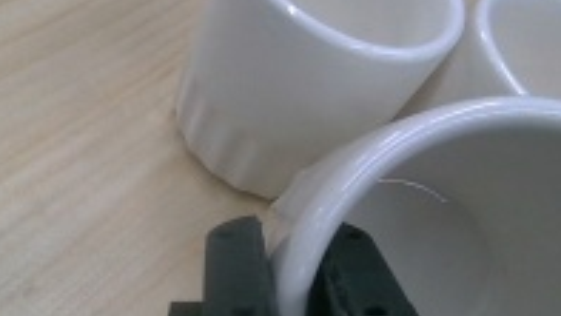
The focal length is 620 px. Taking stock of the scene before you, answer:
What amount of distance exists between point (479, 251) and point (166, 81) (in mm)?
112

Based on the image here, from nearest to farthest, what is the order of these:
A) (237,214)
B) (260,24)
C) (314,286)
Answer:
(314,286)
(260,24)
(237,214)

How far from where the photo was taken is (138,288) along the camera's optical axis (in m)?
0.161

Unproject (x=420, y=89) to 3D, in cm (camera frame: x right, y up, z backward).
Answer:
(3.8, 1.8, -17.8)

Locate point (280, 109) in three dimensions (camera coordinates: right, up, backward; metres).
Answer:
(0.000, 0.012, -0.159)

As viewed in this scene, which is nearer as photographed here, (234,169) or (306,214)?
(306,214)

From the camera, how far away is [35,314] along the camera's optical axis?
147 mm

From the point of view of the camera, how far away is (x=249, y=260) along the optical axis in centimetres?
9.2

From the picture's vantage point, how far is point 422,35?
168 mm

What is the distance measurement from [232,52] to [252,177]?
0.133 ft

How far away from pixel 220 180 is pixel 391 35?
0.214 ft

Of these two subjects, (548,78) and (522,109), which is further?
(548,78)

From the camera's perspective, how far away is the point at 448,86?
170 millimetres

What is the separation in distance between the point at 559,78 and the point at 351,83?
0.084 metres

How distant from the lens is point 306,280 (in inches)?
3.50

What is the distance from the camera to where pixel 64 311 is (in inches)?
5.90

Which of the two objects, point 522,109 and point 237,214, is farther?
point 237,214

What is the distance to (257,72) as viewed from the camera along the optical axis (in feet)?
0.506

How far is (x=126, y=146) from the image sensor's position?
18.7 cm

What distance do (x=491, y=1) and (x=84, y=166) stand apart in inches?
4.75

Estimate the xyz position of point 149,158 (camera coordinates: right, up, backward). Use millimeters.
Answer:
(-40, 0, -187)

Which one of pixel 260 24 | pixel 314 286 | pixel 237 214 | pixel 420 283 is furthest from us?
pixel 237 214

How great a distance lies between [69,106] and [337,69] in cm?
8.8
